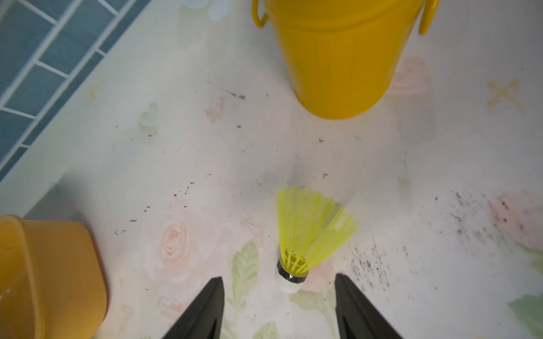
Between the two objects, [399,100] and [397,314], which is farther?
[399,100]

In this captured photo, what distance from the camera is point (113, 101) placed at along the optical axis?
30.3 cm

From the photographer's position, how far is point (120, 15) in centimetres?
29.7

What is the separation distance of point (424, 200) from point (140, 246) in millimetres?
310

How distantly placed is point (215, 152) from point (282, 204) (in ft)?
0.329

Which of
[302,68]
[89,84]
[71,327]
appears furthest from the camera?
[89,84]

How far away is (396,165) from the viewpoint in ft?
0.542

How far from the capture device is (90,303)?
22.1cm

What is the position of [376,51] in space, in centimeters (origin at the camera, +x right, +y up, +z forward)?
(6.0, 6.8, 11.2)

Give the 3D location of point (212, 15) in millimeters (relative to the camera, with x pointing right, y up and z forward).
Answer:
(-84, 205, 261)

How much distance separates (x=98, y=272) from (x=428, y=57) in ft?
1.408

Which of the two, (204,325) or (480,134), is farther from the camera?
(480,134)

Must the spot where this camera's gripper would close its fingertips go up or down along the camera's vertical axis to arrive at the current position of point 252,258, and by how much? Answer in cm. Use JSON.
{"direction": "down", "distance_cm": 2.7}

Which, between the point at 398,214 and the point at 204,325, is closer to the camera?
the point at 204,325

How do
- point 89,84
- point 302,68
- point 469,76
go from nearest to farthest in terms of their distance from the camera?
point 302,68 → point 469,76 → point 89,84

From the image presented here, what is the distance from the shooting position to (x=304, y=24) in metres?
0.099

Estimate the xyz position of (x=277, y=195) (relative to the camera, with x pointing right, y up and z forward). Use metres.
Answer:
(0.004, -0.019, 0.193)

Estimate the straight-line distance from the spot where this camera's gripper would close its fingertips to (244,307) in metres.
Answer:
0.120

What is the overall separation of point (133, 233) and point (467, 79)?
0.382 m

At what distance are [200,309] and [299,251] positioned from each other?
109 mm

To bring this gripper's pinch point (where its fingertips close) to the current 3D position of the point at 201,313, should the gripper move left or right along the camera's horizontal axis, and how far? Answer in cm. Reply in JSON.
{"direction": "left", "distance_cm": 2.8}

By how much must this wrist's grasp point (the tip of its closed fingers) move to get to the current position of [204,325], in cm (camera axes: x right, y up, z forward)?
(-2.8, -0.4, -2.1)

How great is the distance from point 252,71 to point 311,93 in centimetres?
9.9

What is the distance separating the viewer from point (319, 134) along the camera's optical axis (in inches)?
7.46

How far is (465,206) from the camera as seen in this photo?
147 mm

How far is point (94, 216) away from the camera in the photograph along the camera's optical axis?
0.275 m

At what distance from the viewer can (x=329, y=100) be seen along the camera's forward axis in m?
0.161
